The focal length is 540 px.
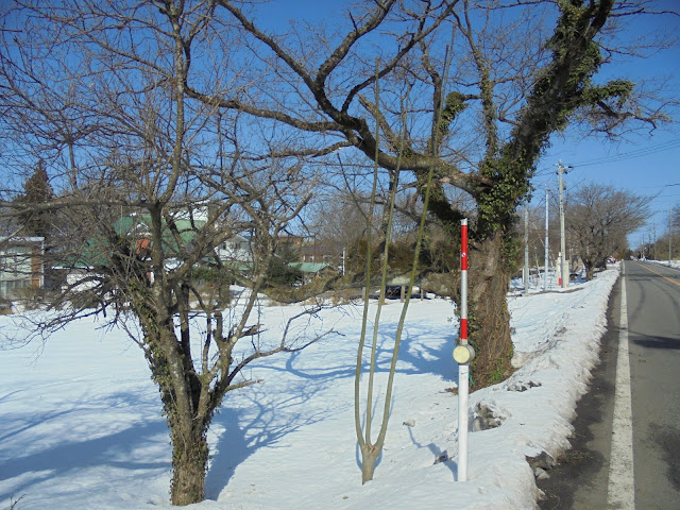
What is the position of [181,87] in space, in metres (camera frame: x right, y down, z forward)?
(-1.64, -1.72, 5.53)

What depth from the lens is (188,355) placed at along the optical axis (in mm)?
6840

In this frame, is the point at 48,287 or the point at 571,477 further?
the point at 48,287

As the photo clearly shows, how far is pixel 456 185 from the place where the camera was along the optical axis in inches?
359

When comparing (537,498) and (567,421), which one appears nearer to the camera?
(537,498)

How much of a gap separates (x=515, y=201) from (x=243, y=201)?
16.7ft

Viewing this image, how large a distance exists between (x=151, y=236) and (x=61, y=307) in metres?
1.45

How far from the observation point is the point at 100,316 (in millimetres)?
26016

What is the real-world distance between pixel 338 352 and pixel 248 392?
203 inches

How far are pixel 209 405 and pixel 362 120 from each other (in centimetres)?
421

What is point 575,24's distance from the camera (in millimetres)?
7254

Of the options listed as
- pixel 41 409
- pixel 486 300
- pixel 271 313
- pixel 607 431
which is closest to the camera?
pixel 607 431

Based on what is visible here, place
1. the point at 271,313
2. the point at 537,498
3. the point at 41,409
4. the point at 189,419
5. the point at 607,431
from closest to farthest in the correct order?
1. the point at 537,498
2. the point at 607,431
3. the point at 189,419
4. the point at 41,409
5. the point at 271,313

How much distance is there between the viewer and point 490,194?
9.02 metres

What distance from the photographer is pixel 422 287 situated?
1009 centimetres

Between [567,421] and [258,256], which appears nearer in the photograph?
[567,421]

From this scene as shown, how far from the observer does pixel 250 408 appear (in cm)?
1232

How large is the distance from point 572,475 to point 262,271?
3914mm

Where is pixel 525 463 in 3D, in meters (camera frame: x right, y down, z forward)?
(1.43, 1.61, 4.14)

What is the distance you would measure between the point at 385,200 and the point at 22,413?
982 cm

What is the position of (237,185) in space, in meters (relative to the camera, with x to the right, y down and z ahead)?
(-1.26, -0.86, 6.61)

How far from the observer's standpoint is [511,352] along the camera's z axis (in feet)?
30.9

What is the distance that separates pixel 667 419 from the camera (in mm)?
5586
